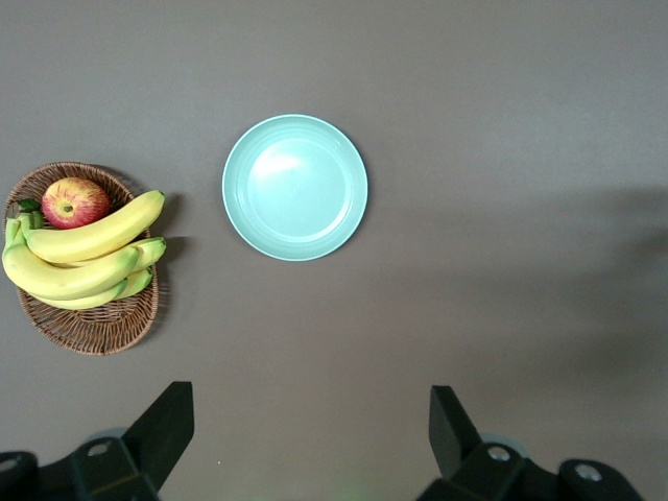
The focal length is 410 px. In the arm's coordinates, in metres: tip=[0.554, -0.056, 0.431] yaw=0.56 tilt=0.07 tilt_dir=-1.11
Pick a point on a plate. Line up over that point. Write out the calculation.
Plate: at (295, 188)
Spot straight below the gripper: (332, 252)
Gap right in the picture ≈ -0.050 m
Gap up in the picture ≈ 0.090 m
Picture right, in the arm's axes = (cos(yaw), sin(yaw)) = (cos(0.56), sin(0.56)) = (0.847, 0.531)
Picture up, in the arm's axes = (-sin(yaw), cos(yaw)) = (-0.531, 0.847)
Move = gap right · picture right + gap up · picture up = -0.050 · (0.847, 0.531) + 0.090 · (-0.531, 0.847) = (-0.090, 0.050) m
Goal = tip + move = (0.554, -0.056) + (-0.090, 0.050) = (0.464, -0.006) m
Distance to move = √((-0.090)² + 0.050²) = 0.103 m
Already lined up (within 0.02 m)? 0.103 ≥ 0.02, so no
